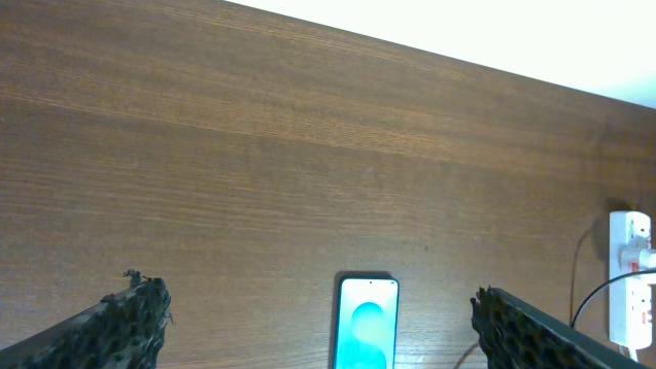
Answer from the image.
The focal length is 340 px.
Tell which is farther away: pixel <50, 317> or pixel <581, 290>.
pixel <581, 290>

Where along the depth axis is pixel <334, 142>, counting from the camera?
40.7 cm

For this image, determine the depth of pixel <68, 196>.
31.9 cm

